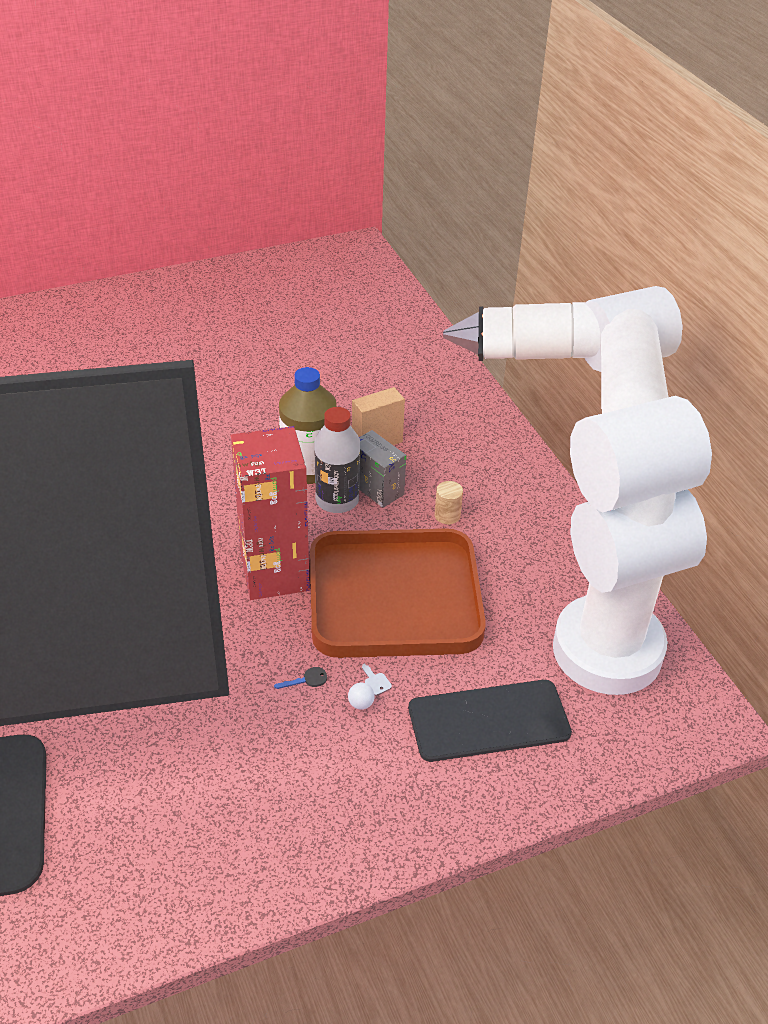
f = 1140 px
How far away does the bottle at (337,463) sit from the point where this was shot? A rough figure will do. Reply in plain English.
From the lens, the bottle at (337,463) is about 1.3m away.
